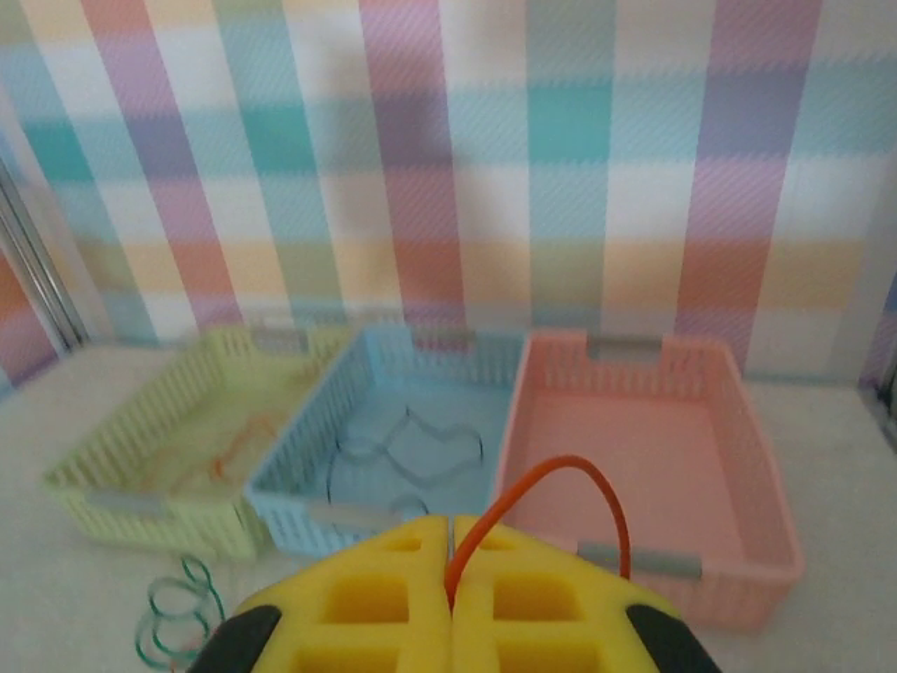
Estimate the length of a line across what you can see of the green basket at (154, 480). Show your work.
Physical size ~ 32.1 cm
Opposite edges: (117, 543), (350, 339)
Size in pixels = sqrt((350 - 117)**2 + (543 - 339)**2) = 310 px
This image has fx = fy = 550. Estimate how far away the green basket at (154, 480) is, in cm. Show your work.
Distance from the camera = focal length * physical size / size in pixels = 550 * 32.1 / 310 = 57.0 cm
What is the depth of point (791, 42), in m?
0.505
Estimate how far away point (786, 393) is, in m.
0.627
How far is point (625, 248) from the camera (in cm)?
64.2
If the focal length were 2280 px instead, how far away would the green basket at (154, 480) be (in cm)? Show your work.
Distance from the camera = focal length * physical size / size in pixels = 2280 * 32.1 / 310 = 236.1 cm
